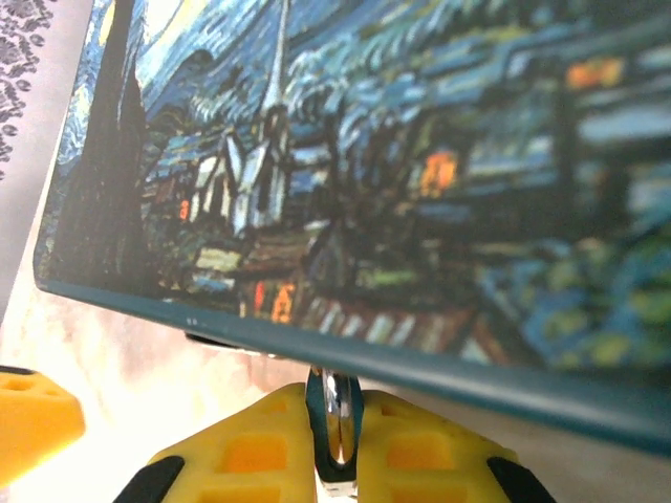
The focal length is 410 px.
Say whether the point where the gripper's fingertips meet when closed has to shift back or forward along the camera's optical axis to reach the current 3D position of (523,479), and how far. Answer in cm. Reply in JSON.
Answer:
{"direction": "back", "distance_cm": 3.6}

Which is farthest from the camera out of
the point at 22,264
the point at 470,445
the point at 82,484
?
the point at 22,264

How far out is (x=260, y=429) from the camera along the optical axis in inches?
2.85

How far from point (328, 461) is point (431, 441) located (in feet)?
0.061

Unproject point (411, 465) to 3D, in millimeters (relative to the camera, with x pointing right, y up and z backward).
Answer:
(13, -36, -70)

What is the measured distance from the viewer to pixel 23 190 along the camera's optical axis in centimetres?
53.9

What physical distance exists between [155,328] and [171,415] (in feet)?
0.163

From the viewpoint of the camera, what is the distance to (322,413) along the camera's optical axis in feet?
0.251

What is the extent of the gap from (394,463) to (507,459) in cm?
1.8

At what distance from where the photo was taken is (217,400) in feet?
0.549

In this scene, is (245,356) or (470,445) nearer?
(470,445)

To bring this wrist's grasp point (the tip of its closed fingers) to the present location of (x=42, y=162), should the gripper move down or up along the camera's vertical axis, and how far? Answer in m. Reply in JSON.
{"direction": "up", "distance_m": 0.160}

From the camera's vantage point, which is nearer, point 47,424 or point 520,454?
point 520,454

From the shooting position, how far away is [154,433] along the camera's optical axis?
197 millimetres

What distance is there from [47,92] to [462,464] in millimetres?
663

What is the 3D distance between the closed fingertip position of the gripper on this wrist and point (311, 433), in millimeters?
23

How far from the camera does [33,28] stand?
20.19 inches

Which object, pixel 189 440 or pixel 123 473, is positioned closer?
pixel 189 440

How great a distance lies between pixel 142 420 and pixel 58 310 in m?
0.206

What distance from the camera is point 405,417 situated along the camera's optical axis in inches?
2.98

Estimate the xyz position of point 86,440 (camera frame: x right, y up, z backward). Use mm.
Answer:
(-155, -115, -253)

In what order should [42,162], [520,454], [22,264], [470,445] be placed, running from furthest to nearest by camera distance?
1. [42,162]
2. [22,264]
3. [520,454]
4. [470,445]

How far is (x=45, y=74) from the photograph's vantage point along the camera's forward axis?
0.528 meters

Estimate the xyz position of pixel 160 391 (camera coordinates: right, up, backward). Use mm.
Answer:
(-86, -66, -201)

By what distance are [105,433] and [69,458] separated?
0.059 metres

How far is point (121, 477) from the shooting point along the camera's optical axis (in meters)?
0.211

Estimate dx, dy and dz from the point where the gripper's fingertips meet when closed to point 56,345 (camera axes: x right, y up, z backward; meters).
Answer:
(-0.232, -0.039, -0.244)
